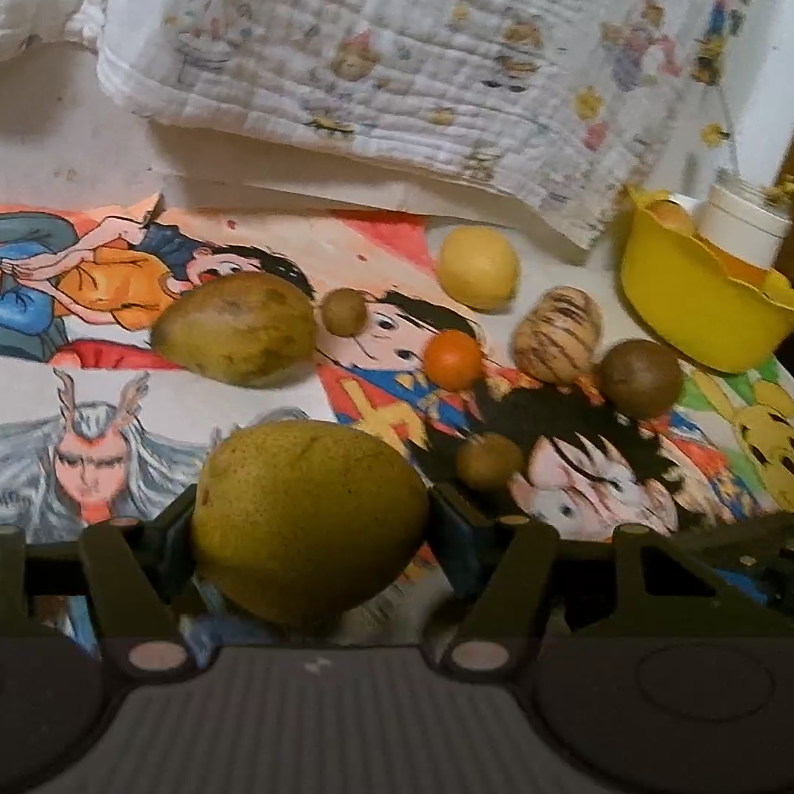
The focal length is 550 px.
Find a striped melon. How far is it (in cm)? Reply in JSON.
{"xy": [558, 335], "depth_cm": 29.4}
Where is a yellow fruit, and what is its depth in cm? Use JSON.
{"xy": [477, 267], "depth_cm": 35.0}
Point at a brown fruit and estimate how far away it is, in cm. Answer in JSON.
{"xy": [343, 311], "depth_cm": 30.1}
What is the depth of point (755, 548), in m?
0.220
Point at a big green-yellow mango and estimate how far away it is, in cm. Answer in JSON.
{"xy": [309, 520], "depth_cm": 11.4}
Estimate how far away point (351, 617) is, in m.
0.172
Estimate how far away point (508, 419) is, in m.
0.284
